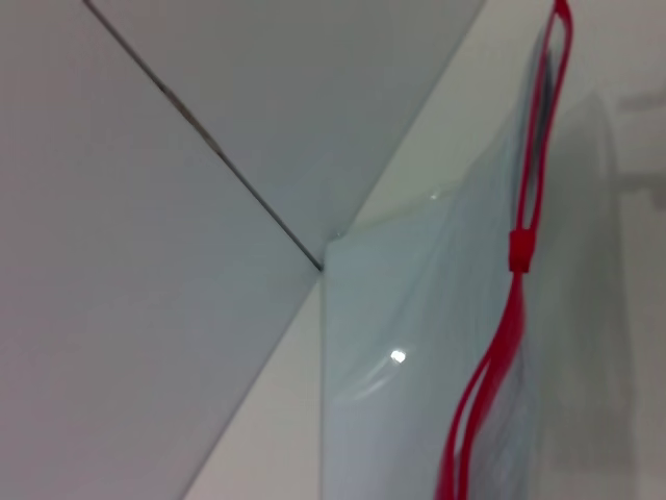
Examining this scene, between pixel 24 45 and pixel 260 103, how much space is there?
133 mm

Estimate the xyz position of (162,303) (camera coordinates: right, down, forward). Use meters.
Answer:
(-0.089, 0.028, 0.345)

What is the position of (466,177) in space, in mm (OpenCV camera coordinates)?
(93, -50, 420)

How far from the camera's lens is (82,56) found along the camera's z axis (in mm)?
291

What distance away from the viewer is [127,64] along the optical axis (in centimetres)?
30.7

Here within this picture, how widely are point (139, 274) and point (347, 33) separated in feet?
0.673

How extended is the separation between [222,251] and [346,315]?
0.094m

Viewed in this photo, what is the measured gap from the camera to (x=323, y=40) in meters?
0.397

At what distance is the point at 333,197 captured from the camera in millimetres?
432

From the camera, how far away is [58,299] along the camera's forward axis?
30.3 centimetres

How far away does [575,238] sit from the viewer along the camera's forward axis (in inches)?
13.69

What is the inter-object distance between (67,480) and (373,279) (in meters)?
0.210

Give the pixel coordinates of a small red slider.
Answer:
(518,251)

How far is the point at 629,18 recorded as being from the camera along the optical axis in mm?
418

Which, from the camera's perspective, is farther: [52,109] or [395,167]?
[395,167]

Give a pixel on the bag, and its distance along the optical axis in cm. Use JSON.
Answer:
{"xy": [416, 396], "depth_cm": 34.8}

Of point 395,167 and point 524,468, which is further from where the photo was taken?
point 395,167

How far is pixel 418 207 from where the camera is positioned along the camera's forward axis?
430 millimetres

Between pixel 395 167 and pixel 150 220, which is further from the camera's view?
pixel 395 167
